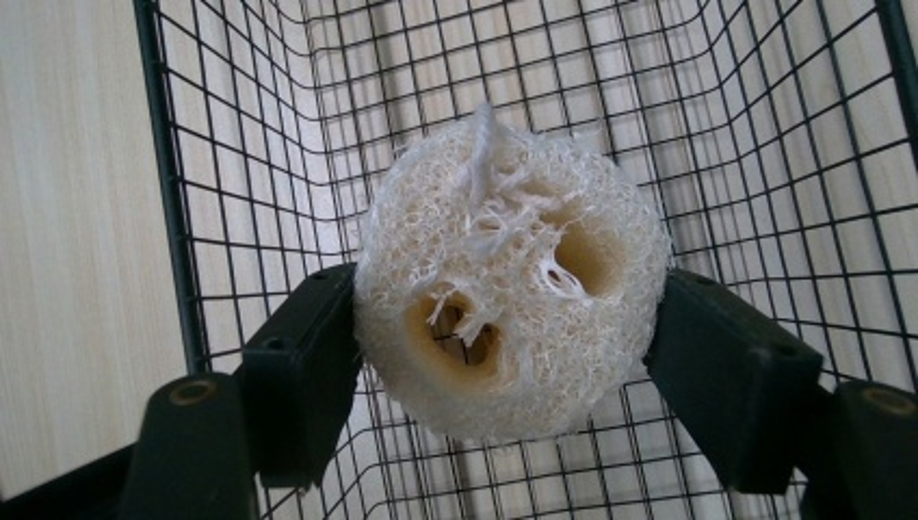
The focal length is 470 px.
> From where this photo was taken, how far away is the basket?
187 millimeters or so.
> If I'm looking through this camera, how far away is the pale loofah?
Somewhere near 82 millimeters.
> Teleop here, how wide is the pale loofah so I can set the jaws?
I'd put it at 56 millimeters.
